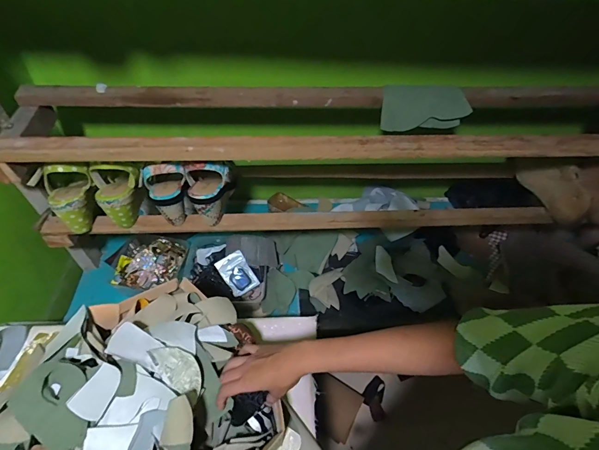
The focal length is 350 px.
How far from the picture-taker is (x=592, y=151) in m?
0.65

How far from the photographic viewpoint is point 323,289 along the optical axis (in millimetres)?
887

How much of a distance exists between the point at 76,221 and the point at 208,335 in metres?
0.34

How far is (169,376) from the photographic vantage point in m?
0.51

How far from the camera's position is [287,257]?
0.96 metres

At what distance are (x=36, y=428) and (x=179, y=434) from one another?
0.24 meters

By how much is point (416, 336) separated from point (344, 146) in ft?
1.07

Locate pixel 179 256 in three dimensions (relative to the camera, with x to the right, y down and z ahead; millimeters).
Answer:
(-307, 80, 898)

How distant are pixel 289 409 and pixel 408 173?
0.60m

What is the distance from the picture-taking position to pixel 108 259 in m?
0.96

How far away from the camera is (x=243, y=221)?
2.432 feet

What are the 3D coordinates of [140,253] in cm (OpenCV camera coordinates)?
(-40.6, 7.4, 89.6)

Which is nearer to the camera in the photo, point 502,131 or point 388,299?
point 388,299

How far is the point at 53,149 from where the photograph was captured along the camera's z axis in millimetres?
572

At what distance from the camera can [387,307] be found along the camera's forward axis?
0.89 meters

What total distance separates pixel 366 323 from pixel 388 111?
499 mm

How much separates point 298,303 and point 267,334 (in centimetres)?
21.5

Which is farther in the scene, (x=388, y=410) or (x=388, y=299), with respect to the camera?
(x=388, y=410)

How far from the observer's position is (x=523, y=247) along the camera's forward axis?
3.268ft

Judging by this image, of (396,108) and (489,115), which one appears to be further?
(489,115)

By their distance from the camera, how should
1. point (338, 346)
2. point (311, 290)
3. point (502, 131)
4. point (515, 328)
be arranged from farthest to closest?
point (502, 131) → point (311, 290) → point (338, 346) → point (515, 328)

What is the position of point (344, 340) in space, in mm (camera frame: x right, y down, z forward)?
(60, 154, 469)

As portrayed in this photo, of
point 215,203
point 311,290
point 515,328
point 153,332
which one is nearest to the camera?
point 515,328
